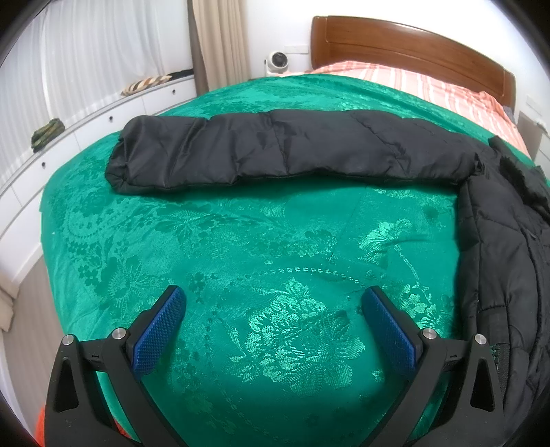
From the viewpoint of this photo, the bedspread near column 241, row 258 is 12 cm away.
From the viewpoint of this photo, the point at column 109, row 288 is 11 cm away.
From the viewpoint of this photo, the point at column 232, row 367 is 8 cm away.
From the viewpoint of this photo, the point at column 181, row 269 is 12 cm away.
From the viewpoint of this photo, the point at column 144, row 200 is 16 cm away.
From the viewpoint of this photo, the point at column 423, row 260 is 11 cm away.
